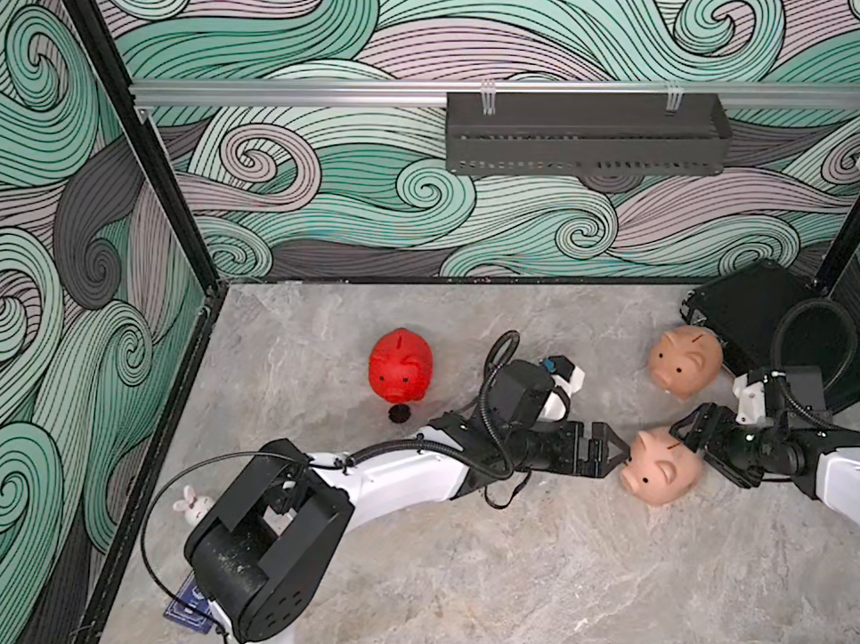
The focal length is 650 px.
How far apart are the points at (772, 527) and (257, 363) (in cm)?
85.5
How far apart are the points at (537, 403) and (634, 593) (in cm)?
33.7
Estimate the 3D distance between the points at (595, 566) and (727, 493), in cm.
23.1
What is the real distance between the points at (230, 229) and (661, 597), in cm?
95.6
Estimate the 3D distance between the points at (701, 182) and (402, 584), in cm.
80.9
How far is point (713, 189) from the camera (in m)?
1.129
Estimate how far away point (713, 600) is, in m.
0.857
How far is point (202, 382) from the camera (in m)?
1.086
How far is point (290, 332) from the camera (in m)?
1.164
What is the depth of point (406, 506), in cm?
59.8
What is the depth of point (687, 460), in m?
0.887
